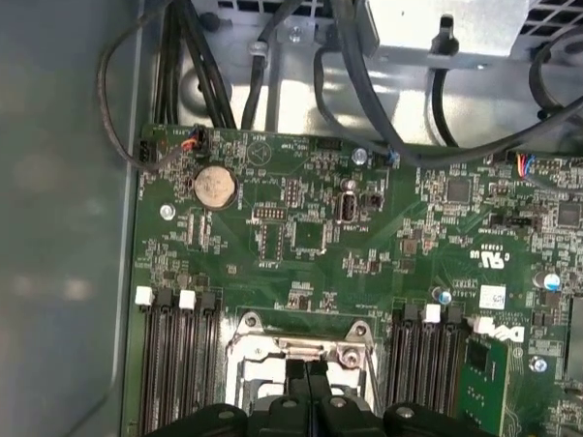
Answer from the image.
> Could you estimate how far the surface at x=367, y=198 is from the camera? (in inches)
The picture puts the surface at x=367, y=198 at a depth of 7.6 inches.
> So how far away from us is the surface at x=330, y=192 in this picture? (in inches)
The z-distance from the camera to the surface at x=330, y=192 is 7.7 inches.
> Determine the distance from the surface at x=341, y=38 to the surface at x=364, y=123. (in inches)
The distance separating the surface at x=341, y=38 and the surface at x=364, y=123 is roughly 3.3 inches.
> What distance is the surface at x=157, y=208 from the camera at? (in inches)
The surface at x=157, y=208 sits 7.6 inches from the camera.
> How far is the surface at x=576, y=45 located from the surface at x=367, y=198? (in inches)
The real-world distance between the surface at x=576, y=45 and the surface at x=367, y=198 is approximately 5.6 inches.
> What is the range offset of the surface at x=364, y=123 behind the surface at x=341, y=38? (in inches)
The depth of the surface at x=364, y=123 minus the depth of the surface at x=341, y=38 comes out to 3.1 inches.
> Depth estimate for the surface at x=576, y=45, please. (in inches)
The surface at x=576, y=45 sits 8.2 inches from the camera.
